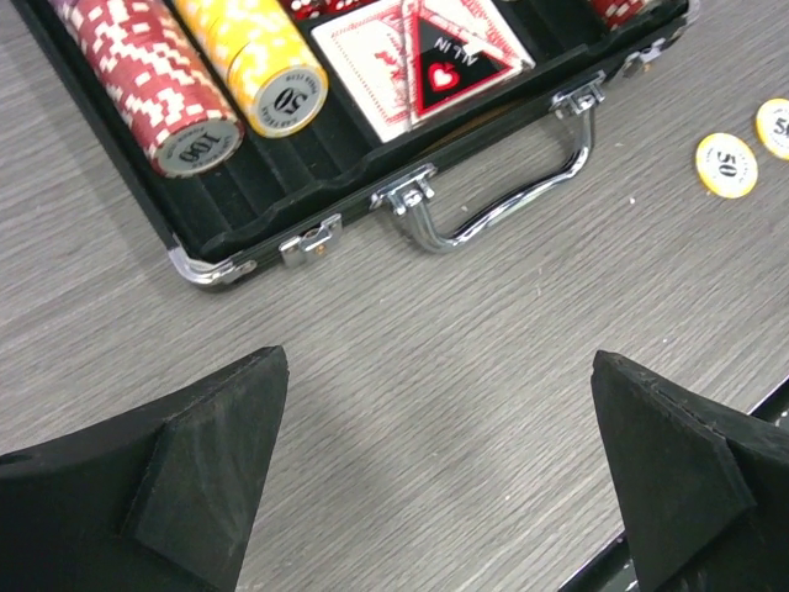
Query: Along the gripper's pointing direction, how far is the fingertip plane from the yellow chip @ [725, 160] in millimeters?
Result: 176
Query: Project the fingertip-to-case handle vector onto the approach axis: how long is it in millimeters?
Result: 101
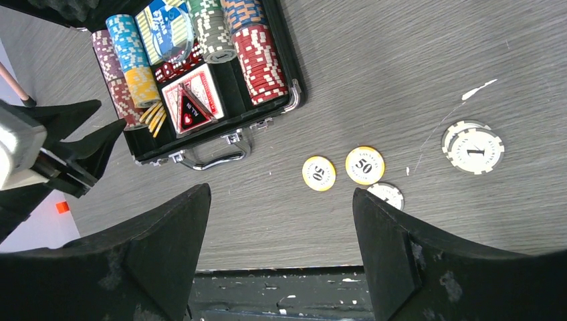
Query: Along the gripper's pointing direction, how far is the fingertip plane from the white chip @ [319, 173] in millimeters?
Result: 112
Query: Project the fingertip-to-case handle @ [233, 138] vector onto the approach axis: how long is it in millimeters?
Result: 152
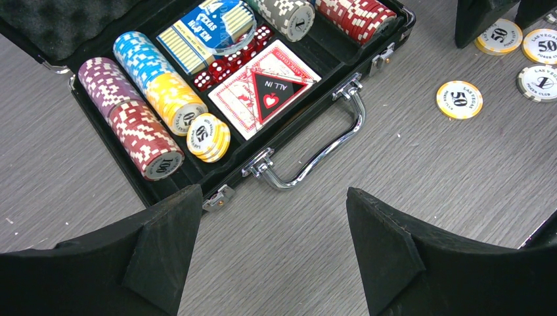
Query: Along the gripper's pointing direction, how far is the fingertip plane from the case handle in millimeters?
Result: 65
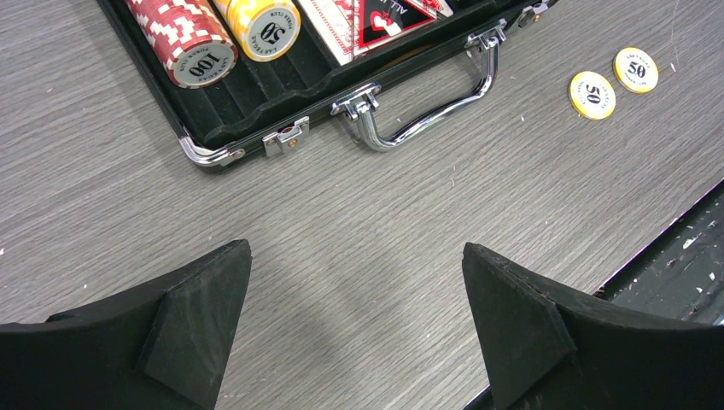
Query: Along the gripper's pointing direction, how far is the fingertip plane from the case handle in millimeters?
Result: 100
